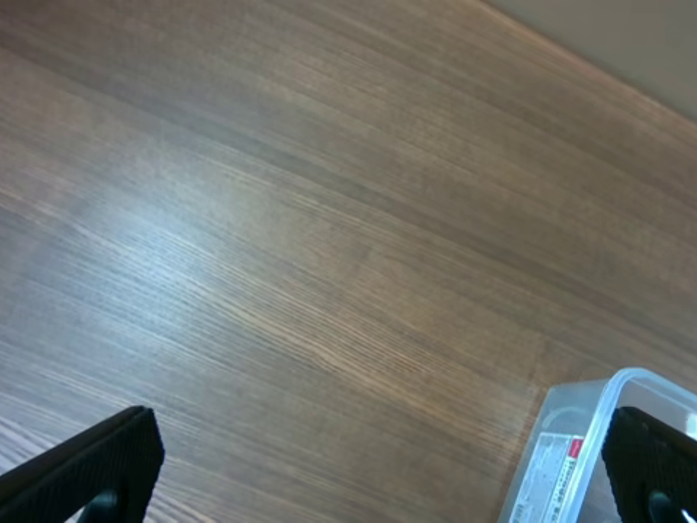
Judge whether pixel (395, 38) lies more than 70 cm away from the camera. No.
Range to pixel (690, 408)? Roughly 27.8 cm.
Distance of pixel (649, 211) from camera < 70 cm? Yes.
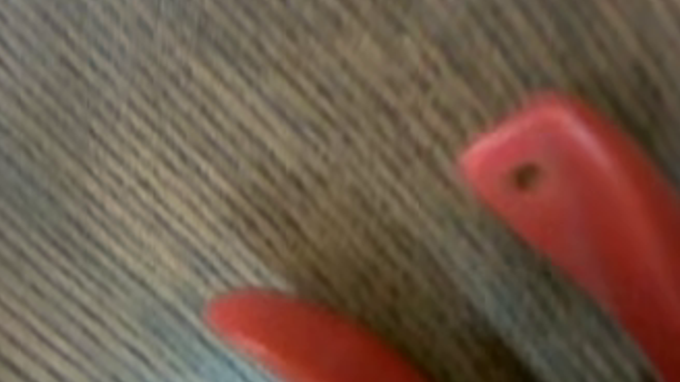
Judge whether pixel (152, 275) lies more than 4 cm away from the camera. Yes.
Range to pixel (139, 223)? Roughly 8.3 cm.
Distance of pixel (276, 42) from camera < 20 cm? Yes.
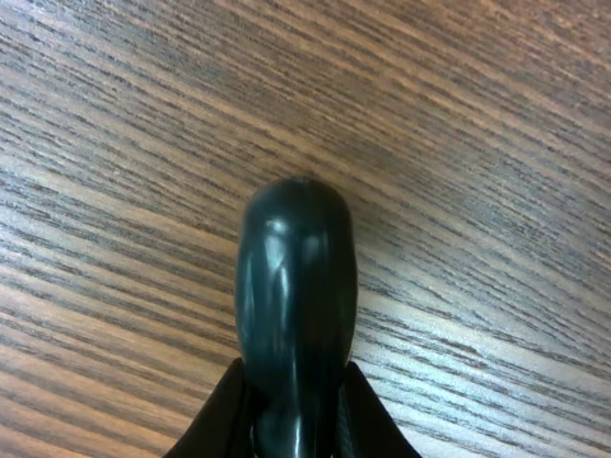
Judge whether pixel (92, 277) lies more than 7 cm away from the camera. Yes.
Range to pixel (503, 121)? Roughly 7.9 cm.
Distance of pixel (371, 260) from camera < 3.7 cm? No.
